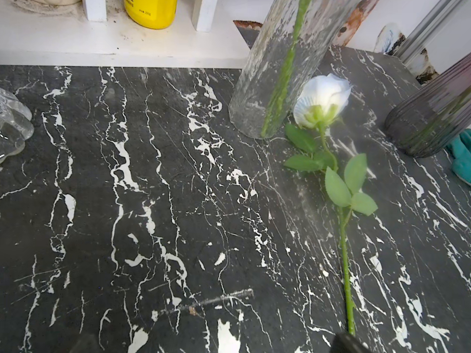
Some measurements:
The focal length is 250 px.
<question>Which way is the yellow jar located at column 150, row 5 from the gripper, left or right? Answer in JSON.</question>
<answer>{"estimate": "left"}</answer>
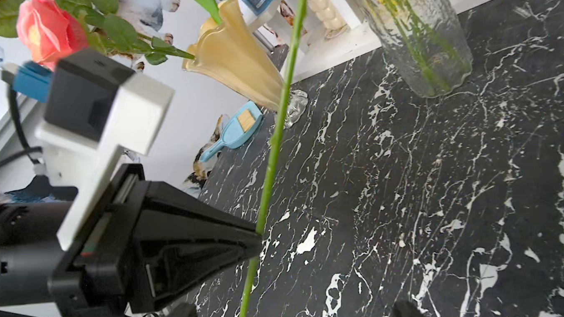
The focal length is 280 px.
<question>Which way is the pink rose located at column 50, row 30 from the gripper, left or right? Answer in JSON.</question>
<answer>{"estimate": "left"}</answer>
